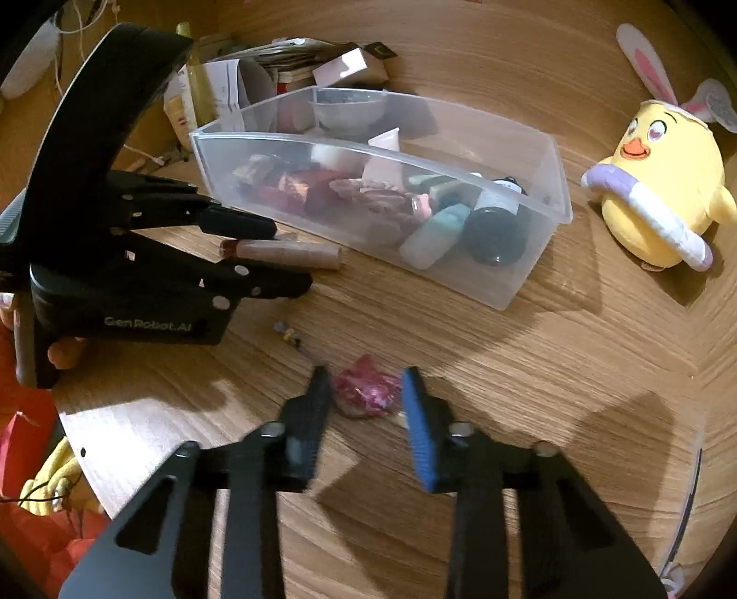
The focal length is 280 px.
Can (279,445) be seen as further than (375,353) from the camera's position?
No

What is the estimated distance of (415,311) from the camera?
15.5cm

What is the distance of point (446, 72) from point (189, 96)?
0.34 meters

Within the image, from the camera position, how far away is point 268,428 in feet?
0.25

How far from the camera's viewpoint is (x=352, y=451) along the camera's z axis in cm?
11.0

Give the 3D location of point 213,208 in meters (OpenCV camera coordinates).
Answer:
(-0.094, -0.062, 0.154)

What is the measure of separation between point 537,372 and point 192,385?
7.23 inches

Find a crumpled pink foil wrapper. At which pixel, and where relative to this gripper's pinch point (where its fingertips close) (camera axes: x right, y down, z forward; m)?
(366, 392), offset (0.001, 0.002, -0.005)

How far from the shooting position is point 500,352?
0.451ft

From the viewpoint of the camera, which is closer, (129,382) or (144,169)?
(129,382)

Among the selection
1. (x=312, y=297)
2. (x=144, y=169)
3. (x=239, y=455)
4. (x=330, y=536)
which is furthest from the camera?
(x=144, y=169)

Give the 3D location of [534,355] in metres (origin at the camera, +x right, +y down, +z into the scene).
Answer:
(0.094, 0.027, 0.136)

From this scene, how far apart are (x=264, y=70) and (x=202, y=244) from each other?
9.59 inches

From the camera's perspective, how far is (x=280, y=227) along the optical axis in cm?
20.4

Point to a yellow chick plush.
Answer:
(663, 184)

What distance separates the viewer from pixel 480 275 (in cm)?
14.3

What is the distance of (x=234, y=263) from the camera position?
0.400 feet

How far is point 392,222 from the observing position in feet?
0.49

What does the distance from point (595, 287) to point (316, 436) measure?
0.22 m
